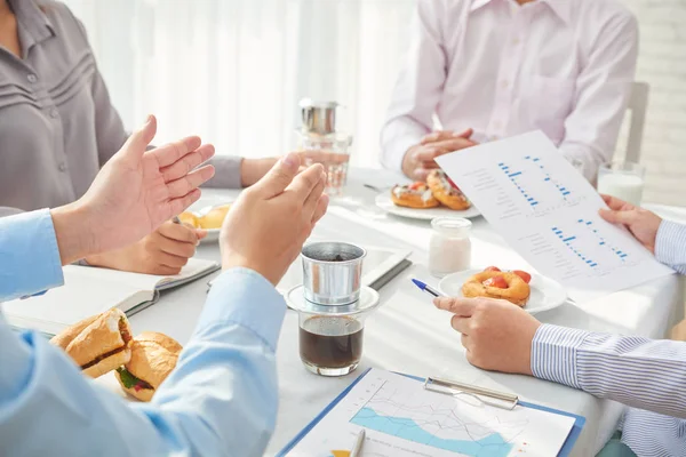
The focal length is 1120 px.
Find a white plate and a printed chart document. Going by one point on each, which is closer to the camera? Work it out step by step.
White plate: pixel (536, 299), depth: about 131.4 cm
Printed chart document: pixel (550, 216), depth: about 149.7 cm
Compare the depths: 131.4 < 149.7
Closer: white plate
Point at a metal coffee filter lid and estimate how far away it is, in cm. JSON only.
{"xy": [332, 310], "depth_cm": 113.4}
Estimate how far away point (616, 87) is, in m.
2.102
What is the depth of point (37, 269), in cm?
115.1
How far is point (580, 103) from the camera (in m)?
2.127
